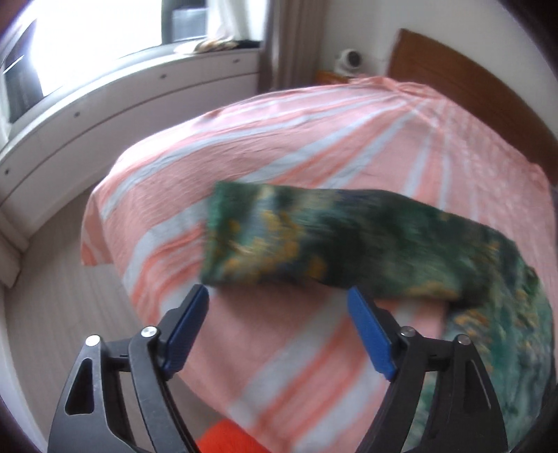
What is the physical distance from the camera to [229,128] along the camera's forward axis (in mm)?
377

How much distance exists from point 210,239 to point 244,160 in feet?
0.496

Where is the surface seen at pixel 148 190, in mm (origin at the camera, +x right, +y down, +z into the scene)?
(-163, -52, 235)

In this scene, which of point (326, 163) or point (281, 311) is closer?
point (281, 311)

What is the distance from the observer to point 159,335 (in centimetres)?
6.9

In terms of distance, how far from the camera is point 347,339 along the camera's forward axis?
186 mm

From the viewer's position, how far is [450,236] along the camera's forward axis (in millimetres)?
255

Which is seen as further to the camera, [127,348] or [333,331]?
[333,331]

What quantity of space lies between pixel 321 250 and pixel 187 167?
0.209 metres

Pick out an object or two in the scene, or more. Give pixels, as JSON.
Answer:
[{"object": "wooden headboard", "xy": [470, 77]}]

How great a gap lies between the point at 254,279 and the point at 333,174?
0.755 feet

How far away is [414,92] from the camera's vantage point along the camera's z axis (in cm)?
106.4

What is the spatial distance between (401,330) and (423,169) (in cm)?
47.5

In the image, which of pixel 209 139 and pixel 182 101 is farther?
pixel 182 101

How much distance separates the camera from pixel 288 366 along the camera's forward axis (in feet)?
0.543

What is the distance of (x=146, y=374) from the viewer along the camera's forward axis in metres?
0.048

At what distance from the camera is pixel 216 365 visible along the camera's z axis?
0.156 metres

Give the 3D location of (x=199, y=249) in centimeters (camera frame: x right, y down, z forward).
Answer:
(-8.0, 1.9, 21.1)
